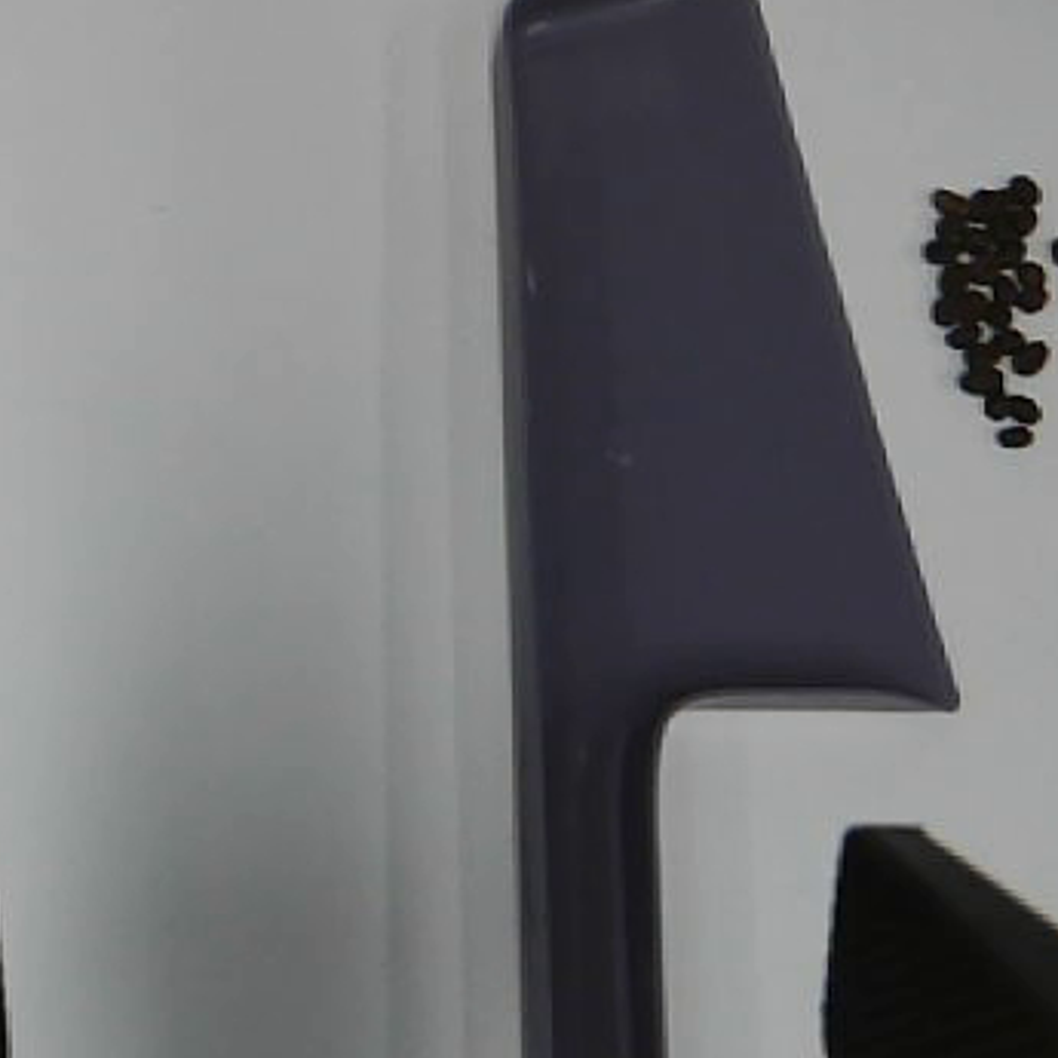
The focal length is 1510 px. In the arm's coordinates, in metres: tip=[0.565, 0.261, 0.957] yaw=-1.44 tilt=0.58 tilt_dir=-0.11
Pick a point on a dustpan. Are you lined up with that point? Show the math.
Dustpan: at (697, 406)
Going straight down, the gripper lands at: (213, 888)
Offset right in the picture: about 0.122 m
Offset up in the picture: about 0.125 m
Picture right, in the arm's axes = (cos(yaw), sin(yaw)) = (cos(-1.44), sin(-1.44)) = (0.130, -0.991)
Picture up, in the arm's axes = (-sin(yaw), cos(yaw)) = (0.991, 0.130)
Move = offset right * picture right + offset up * picture up = 0.122 * (0.130, -0.991) + 0.125 * (0.991, 0.130) = (0.140, -0.105) m
New position = tip + move = (0.565, 0.261) + (0.140, -0.105) = (0.705, 0.156) m
Length of the move = sqrt(0.140^2 + (-0.105)^2) = 0.175 m
Lined up (within 0.02 m)? 0.175 >= 0.02, so no
